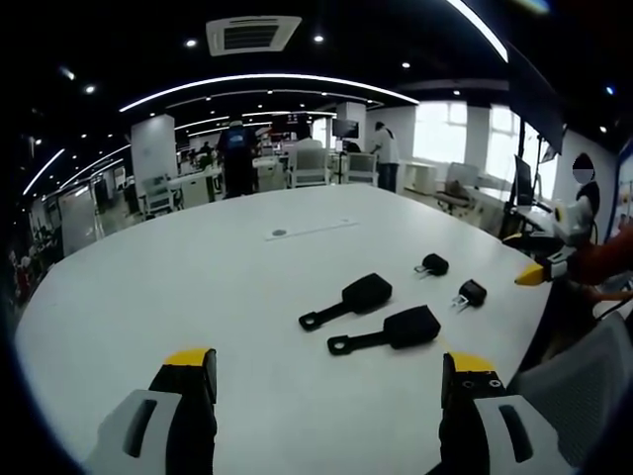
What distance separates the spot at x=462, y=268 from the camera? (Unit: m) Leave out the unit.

0.429

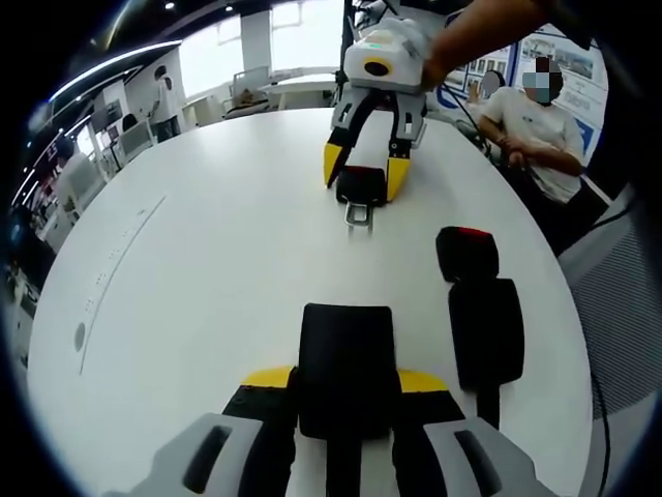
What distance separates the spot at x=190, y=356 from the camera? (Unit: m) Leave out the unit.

0.125

